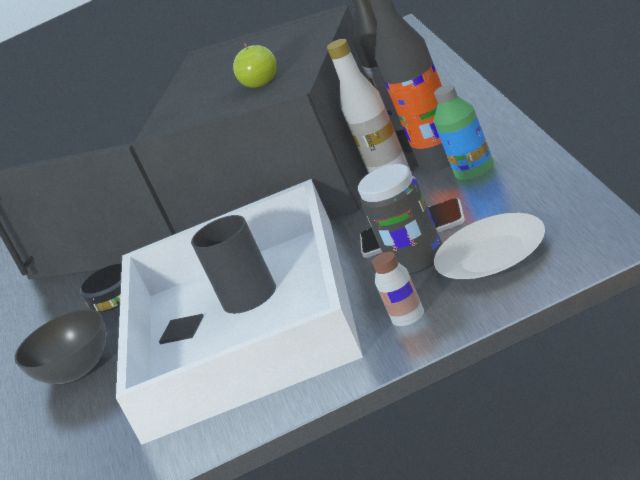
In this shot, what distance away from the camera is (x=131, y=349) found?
2027mm

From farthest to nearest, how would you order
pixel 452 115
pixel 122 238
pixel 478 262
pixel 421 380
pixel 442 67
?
pixel 442 67
pixel 122 238
pixel 452 115
pixel 478 262
pixel 421 380

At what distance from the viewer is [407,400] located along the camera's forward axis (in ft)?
9.977

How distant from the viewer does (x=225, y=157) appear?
2252 millimetres

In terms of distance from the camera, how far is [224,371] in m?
1.900

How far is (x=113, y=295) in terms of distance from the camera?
2283 mm

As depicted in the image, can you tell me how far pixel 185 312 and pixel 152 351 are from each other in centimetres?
9.0

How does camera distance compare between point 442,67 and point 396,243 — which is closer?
point 396,243

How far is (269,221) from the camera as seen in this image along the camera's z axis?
224.5 centimetres

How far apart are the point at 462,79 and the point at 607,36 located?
1751mm

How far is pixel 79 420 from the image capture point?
2.048m

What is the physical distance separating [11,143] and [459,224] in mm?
3474

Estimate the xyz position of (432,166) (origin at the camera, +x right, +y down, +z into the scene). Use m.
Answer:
(0.166, -0.109, 2.277)

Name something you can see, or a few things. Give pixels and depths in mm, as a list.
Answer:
- bottle [397,290]: 1912 mm
- tile [181,329]: 2140 mm

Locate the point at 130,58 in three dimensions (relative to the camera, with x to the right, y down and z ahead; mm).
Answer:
(-694, -664, 5636)

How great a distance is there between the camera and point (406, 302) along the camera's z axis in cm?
192.1

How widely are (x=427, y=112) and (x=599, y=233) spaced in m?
0.391

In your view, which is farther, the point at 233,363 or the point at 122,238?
the point at 122,238
